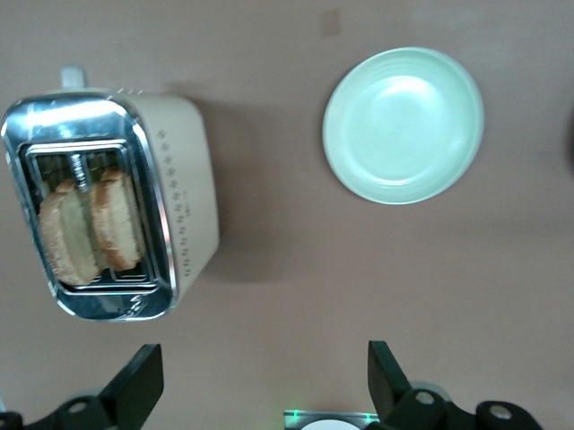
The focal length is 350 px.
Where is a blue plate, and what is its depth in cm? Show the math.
Pixel: (404, 124)
Edges: (324, 125), (482, 125)
Size in pixels = 482 - 324 = 158 px
Physical size ≈ 20.6 cm
Depth = focal length * physical size / size in pixels = 350 * 20.6 / 158 = 45.6 cm
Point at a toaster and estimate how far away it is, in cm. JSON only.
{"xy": [76, 132], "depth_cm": 32.5}
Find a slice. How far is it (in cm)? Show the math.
Pixel: (112, 201)
Edges: (105, 171), (126, 269)
Size in pixels = sqrt((126 - 105)^2 + (269 - 171)^2) = 100 px
Physical size ≈ 9.8 cm
Depth = focal length * physical size / size in pixels = 350 * 9.8 / 100 = 34.3 cm
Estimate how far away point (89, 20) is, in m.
0.467
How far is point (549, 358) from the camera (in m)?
0.568
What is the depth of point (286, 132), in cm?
49.1
